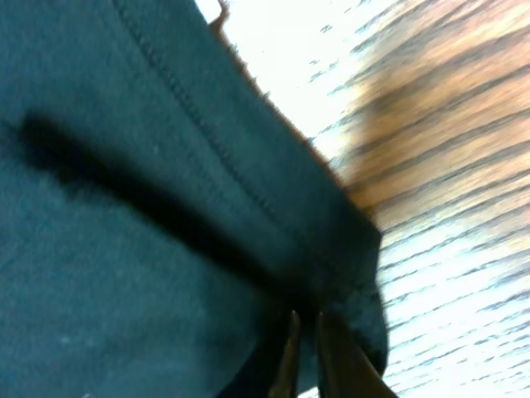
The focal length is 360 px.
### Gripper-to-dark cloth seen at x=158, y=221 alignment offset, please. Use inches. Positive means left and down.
(+1.8, -0.7)

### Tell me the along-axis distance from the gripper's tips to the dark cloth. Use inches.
1.1

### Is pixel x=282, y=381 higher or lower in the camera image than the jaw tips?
lower

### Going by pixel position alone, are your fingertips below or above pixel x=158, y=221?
below

